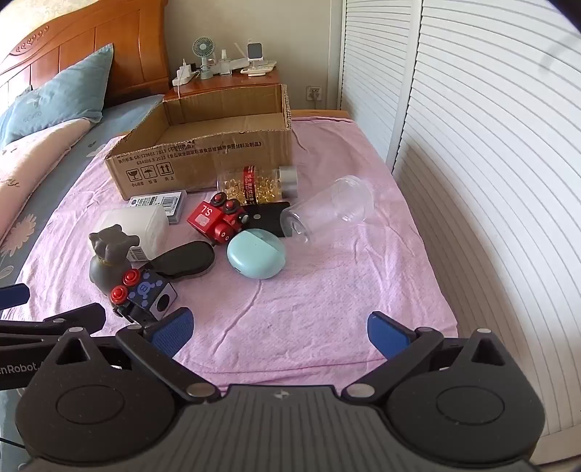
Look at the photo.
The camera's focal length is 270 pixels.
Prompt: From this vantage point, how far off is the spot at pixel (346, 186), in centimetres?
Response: 28.1 cm

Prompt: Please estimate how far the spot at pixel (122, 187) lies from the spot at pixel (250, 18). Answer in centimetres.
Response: 120.8 cm

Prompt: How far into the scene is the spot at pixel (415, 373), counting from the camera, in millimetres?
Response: 64 mm

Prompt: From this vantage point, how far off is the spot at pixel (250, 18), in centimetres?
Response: 95.4 cm

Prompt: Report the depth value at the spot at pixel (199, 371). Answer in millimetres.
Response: 199 mm

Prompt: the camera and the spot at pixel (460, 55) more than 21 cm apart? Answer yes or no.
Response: yes

